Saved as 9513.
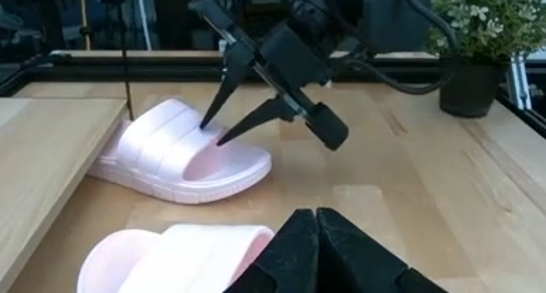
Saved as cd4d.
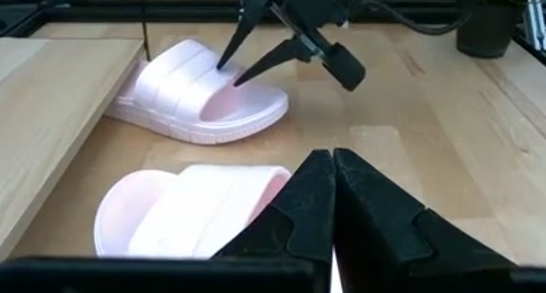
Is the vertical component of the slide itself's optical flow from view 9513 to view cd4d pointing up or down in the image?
up

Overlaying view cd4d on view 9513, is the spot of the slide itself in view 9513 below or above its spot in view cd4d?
below

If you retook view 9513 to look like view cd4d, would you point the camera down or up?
down

